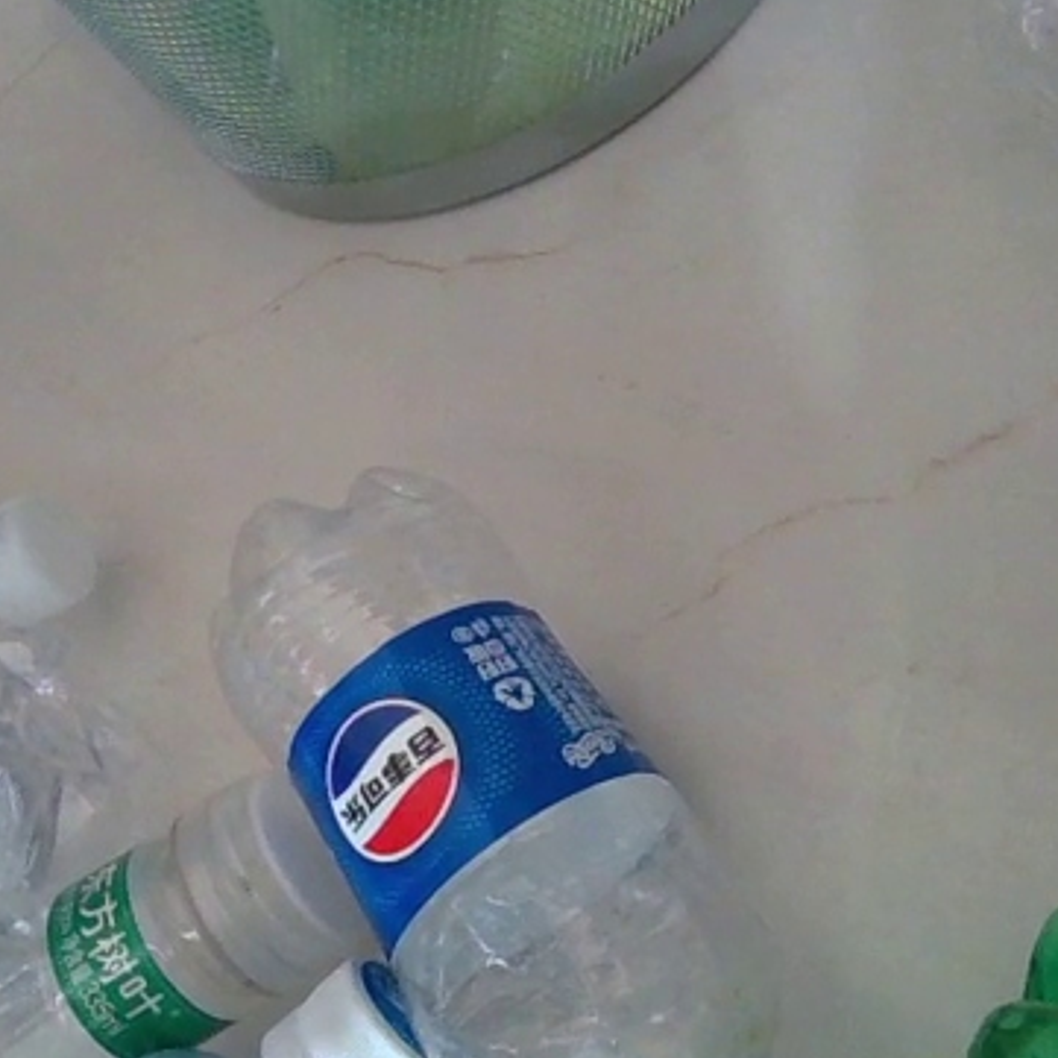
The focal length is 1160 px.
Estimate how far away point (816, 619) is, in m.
0.230
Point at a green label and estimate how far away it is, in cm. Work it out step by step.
Position in the image: (112, 983)
Opposite edges: (73, 884), (169, 1048)
Size in pixels = √((169 - 73)² + (1048 - 884)²) = 190 px
Actual size ≈ 3.6 cm
Distance from the camera = focal length · actual size / size in pixels = 1160 · 3.6 / 190 = 22.0 cm
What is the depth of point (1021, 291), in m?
0.241
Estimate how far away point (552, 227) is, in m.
0.302
